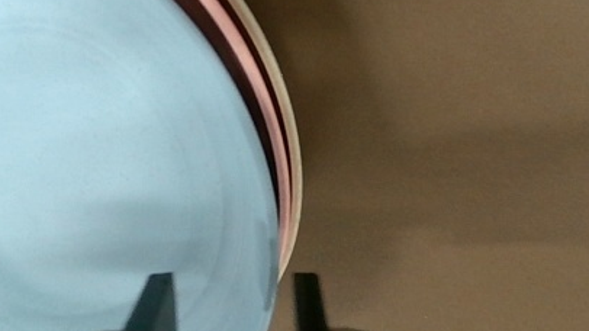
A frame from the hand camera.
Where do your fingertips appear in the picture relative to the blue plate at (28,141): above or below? below
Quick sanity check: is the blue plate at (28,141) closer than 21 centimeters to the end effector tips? yes
